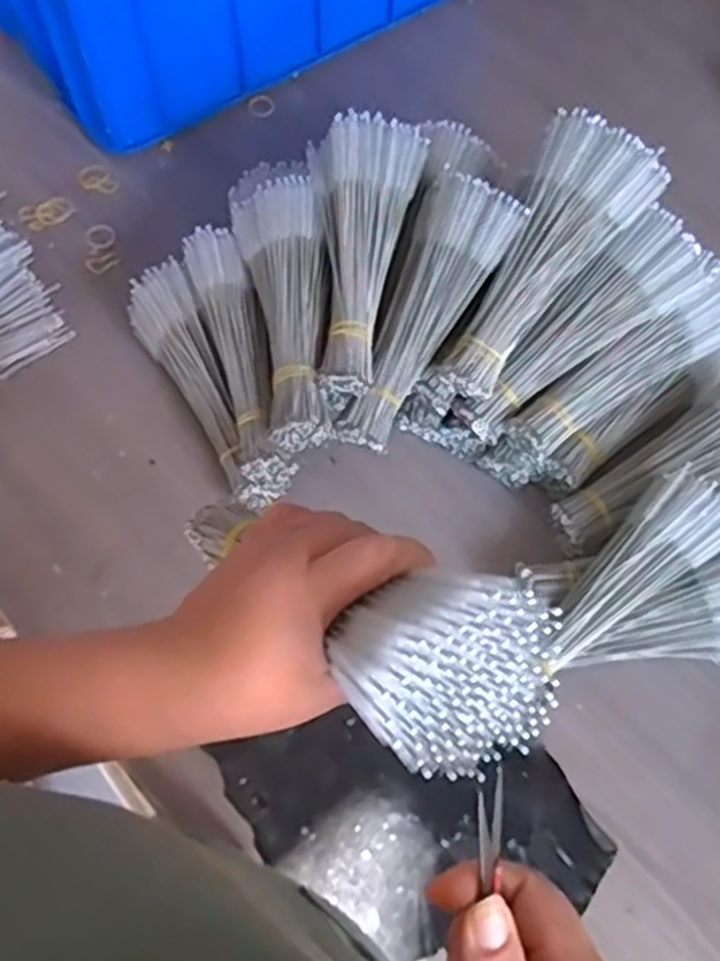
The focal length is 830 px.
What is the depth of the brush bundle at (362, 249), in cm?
70.5
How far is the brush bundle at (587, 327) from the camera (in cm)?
72.0
